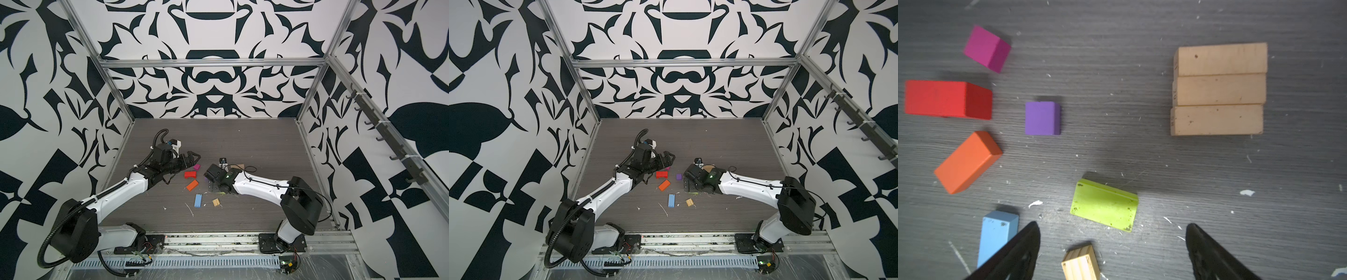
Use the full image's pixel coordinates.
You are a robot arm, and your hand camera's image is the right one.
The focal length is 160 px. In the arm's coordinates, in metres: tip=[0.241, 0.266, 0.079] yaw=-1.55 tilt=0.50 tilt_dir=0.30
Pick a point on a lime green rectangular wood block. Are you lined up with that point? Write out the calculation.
Lime green rectangular wood block: pixel (1104, 204)
Where the gripper would land: (1120, 199)
Error right in the image ~ -0.014 m
Error up in the image ~ -0.005 m
Image right, in the arm's axes = (cos(yaw), sin(yaw)) = (cos(-1.55), sin(-1.55)) = (0.021, -1.000)
Image up, in the arm's axes = (-sin(yaw), cos(yaw)) = (1.000, 0.021)
Move = error right * image right + error up * image up = -0.014 * (0.021, -1.000) + (-0.005) * (1.000, 0.021) = (-0.005, 0.014) m
Goal = tip + move = (0.241, 0.266) + (-0.005, 0.014) = (0.236, 0.280) m
Length of the move = sqrt((-0.005)**2 + 0.014**2) = 0.015 m
Lined up (within 0.02 m)? 0.015 < 0.02, so yes
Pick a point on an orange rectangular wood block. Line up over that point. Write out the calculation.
Orange rectangular wood block: pixel (967, 162)
Where the gripper would land: (1120, 199)
Error right in the image ~ -0.149 m
Error up in the image ~ 0.031 m
Image right, in the arm's axes = (cos(yaw), sin(yaw)) = (cos(-1.55), sin(-1.55)) = (0.021, -1.000)
Image up, in the arm's axes = (-sin(yaw), cos(yaw)) = (1.000, 0.021)
Move = error right * image right + error up * image up = -0.149 * (0.021, -1.000) + 0.031 * (1.000, 0.021) = (0.028, 0.150) m
Goal = tip + move = (0.241, 0.266) + (0.028, 0.150) = (0.269, 0.416) m
Length of the move = sqrt(0.028**2 + 0.150**2) = 0.153 m
Lined up to begin with (within 0.02 m)? 0.153 >= 0.02, so no
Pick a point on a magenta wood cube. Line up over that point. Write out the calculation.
Magenta wood cube: pixel (986, 48)
Where the gripper would land: (1120, 199)
Error right in the image ~ -0.129 m
Error up in the image ~ 0.136 m
Image right, in the arm's axes = (cos(yaw), sin(yaw)) = (cos(-1.55), sin(-1.55)) = (0.021, -1.000)
Image up, in the arm's axes = (-sin(yaw), cos(yaw)) = (1.000, 0.021)
Move = error right * image right + error up * image up = -0.129 * (0.021, -1.000) + 0.136 * (1.000, 0.021) = (0.133, 0.132) m
Goal = tip + move = (0.241, 0.266) + (0.133, 0.132) = (0.374, 0.398) m
Length of the move = sqrt(0.133**2 + 0.132**2) = 0.187 m
Lined up to begin with (within 0.02 m)? 0.187 >= 0.02, so no
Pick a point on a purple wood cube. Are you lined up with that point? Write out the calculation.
Purple wood cube: pixel (1042, 117)
Where the gripper would land: (1120, 199)
Error right in the image ~ -0.073 m
Error up in the image ~ 0.072 m
Image right, in the arm's axes = (cos(yaw), sin(yaw)) = (cos(-1.55), sin(-1.55)) = (0.021, -1.000)
Image up, in the arm's axes = (-sin(yaw), cos(yaw)) = (1.000, 0.021)
Move = error right * image right + error up * image up = -0.073 * (0.021, -1.000) + 0.072 * (1.000, 0.021) = (0.070, 0.075) m
Goal = tip + move = (0.241, 0.266) + (0.070, 0.075) = (0.311, 0.341) m
Length of the move = sqrt(0.070**2 + 0.075**2) = 0.103 m
Lined up (within 0.02 m)? 0.103 >= 0.02, so no
